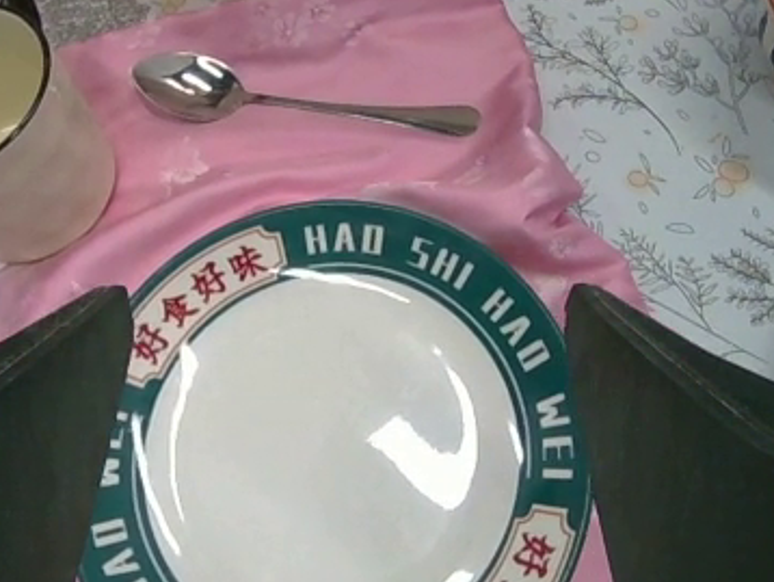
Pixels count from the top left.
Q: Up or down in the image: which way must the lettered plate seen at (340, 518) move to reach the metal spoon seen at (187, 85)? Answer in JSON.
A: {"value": "up"}
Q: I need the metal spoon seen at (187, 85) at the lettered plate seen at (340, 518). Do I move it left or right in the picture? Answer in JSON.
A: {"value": "right"}
